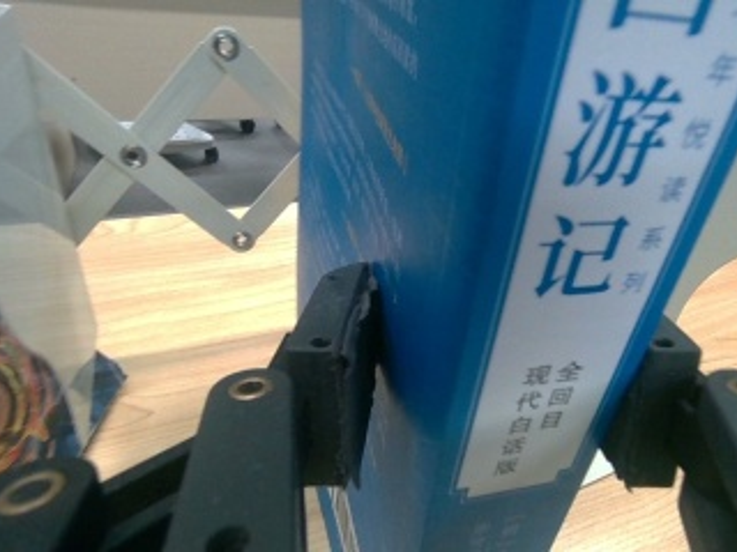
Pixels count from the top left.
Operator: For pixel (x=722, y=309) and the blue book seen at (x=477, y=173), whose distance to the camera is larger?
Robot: pixel (x=722, y=309)
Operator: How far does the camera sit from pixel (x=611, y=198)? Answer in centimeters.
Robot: 5.0 cm
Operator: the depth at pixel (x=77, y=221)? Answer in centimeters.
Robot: 21.7 cm
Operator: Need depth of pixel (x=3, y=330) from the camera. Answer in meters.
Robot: 0.188 m
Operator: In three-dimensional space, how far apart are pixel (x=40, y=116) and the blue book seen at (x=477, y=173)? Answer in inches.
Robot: 7.6 in
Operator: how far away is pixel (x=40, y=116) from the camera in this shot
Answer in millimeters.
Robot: 187 mm
